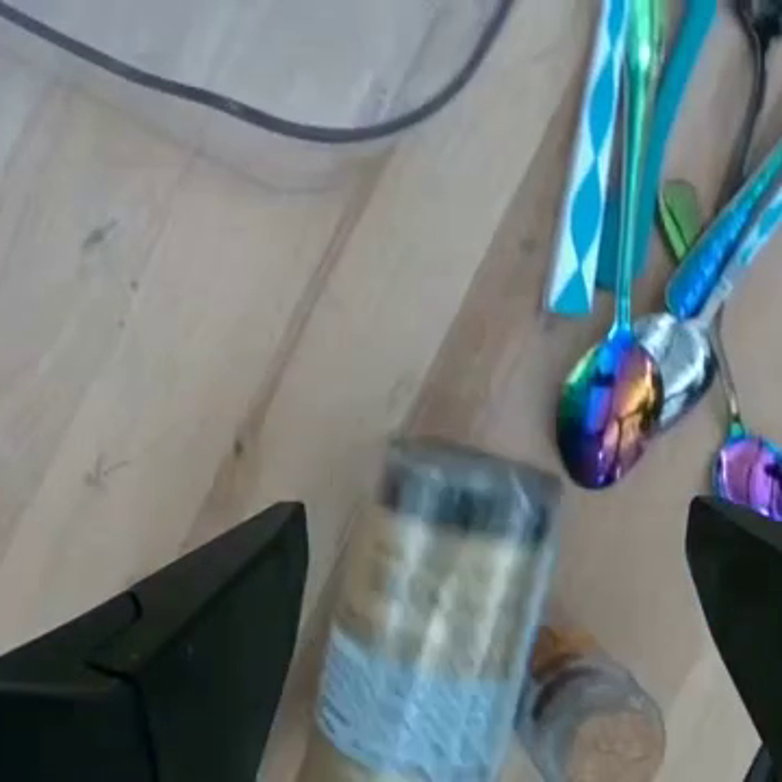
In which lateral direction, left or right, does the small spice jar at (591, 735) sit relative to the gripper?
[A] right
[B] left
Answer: [A]
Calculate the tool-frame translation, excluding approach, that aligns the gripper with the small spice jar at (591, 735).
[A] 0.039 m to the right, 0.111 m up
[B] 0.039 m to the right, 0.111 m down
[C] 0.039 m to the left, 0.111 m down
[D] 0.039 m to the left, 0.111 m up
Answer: [B]
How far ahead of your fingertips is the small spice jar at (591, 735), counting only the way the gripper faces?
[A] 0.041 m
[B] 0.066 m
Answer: [B]
